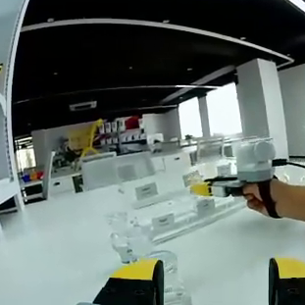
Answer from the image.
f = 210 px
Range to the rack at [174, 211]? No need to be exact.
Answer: Around 0.4 m.
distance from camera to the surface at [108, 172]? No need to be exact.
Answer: About 1.3 m.
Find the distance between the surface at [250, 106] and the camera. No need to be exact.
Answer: About 4.3 m.
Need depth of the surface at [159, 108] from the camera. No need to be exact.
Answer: Approximately 5.9 m.
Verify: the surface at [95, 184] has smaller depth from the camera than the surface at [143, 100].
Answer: yep
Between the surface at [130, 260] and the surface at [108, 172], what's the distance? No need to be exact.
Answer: About 1.0 m, straight-line.
